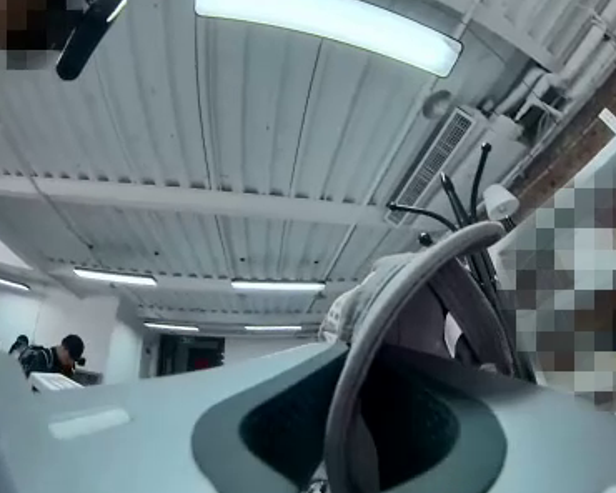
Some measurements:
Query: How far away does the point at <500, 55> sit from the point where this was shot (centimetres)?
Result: The range from the camera to the point at <500, 55> is 99.7 centimetres.
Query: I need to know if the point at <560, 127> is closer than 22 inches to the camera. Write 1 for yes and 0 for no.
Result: 0
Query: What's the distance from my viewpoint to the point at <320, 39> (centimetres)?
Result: The distance between the lens and the point at <320, 39> is 108.2 centimetres.
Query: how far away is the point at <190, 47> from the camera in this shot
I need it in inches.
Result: The point at <190, 47> sits 43.5 inches from the camera.
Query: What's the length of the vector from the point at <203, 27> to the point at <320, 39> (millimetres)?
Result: Going straight from the point at <203, 27> to the point at <320, 39> covers 623 millimetres.
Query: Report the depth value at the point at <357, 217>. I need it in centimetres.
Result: The camera sees the point at <357, 217> at a depth of 222.0 centimetres.
